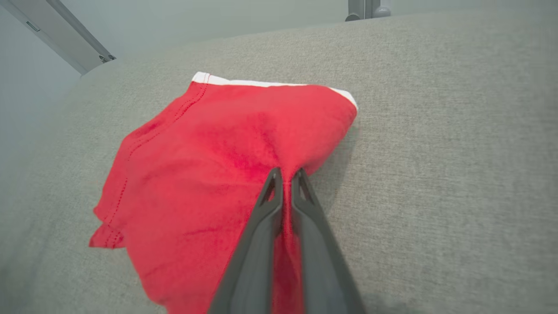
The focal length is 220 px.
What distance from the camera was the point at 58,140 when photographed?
1.058 ft

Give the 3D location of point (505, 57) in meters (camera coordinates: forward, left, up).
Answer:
(0.175, -0.196, 0.085)

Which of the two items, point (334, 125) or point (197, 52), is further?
point (197, 52)

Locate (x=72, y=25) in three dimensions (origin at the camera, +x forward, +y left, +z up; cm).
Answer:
(79.2, 80.4, 51.2)

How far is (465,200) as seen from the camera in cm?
12.7

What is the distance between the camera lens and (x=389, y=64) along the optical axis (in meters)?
0.20

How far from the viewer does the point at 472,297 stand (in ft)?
0.35

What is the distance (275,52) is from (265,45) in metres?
0.03

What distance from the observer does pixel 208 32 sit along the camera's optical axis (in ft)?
2.24

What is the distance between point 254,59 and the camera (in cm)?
27.8

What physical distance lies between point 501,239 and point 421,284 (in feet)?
0.17

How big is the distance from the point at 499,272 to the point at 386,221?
2.33 inches

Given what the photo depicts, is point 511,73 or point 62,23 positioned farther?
point 62,23

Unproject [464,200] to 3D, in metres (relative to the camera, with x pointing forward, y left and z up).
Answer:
(0.128, -0.113, -0.027)

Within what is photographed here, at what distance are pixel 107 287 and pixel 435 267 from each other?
23.7 centimetres

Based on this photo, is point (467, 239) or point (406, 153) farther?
point (406, 153)

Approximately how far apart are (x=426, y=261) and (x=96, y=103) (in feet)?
1.55

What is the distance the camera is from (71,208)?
8.98 inches

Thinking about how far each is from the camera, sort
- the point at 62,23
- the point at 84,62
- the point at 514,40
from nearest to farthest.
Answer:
the point at 514,40
the point at 62,23
the point at 84,62

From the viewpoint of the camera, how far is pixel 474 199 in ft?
0.41

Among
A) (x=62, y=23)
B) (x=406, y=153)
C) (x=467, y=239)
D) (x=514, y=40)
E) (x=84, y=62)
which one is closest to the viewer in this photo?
(x=467, y=239)

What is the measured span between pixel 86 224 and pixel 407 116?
1.025ft

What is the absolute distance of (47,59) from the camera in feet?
2.38
